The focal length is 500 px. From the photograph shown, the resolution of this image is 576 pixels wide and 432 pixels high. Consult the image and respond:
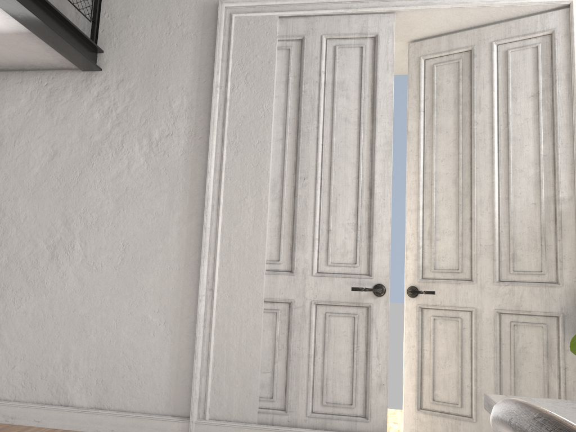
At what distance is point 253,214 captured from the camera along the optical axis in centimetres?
325

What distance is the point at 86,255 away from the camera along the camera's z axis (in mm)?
3395

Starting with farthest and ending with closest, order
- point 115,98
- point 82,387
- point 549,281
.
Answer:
point 115,98, point 82,387, point 549,281

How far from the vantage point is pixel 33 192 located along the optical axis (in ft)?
11.6

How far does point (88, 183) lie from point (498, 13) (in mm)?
2987

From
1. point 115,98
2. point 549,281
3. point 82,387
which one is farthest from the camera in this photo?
point 115,98

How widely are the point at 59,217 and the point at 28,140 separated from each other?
0.64 meters

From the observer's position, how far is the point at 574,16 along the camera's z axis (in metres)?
3.09

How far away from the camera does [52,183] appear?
11.5ft

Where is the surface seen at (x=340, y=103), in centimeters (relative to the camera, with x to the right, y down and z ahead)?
(35, -77, 331)

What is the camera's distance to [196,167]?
3.36 metres

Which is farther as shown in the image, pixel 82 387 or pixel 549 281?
pixel 82 387

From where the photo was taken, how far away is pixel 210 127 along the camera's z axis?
3326mm

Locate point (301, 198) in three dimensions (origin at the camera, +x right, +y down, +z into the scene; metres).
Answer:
(0.09, -0.14, 3.24)

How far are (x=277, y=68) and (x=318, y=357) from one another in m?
1.93

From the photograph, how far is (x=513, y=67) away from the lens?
328cm

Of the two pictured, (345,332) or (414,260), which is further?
(414,260)

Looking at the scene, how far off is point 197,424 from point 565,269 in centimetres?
241

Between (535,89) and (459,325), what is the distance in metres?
1.59

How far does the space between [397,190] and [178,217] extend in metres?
40.9

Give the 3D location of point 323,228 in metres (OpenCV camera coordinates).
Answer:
(0.23, 0.05, 3.21)

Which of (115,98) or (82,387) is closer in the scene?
(82,387)

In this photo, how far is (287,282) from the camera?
10.4 ft
